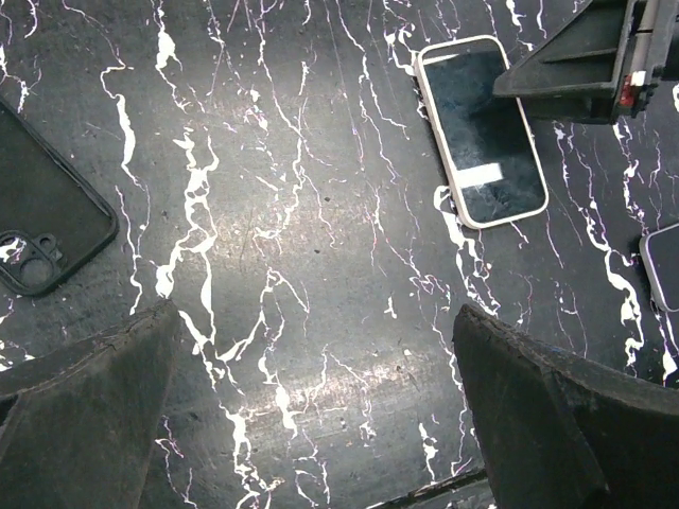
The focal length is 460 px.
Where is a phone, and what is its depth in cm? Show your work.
Position in the image: (479, 122)
Endpoints: (454, 41), (509, 221)
Span in the image = sqrt((509 - 454)^2 + (221 - 41)^2) = 188 px
Physical span ≈ 15.3 cm
Depth = focal length * physical span / span in the image = 460 * 15.3 / 188 = 37.4 cm
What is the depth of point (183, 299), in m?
0.302
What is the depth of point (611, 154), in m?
0.413
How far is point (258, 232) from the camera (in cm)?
32.1
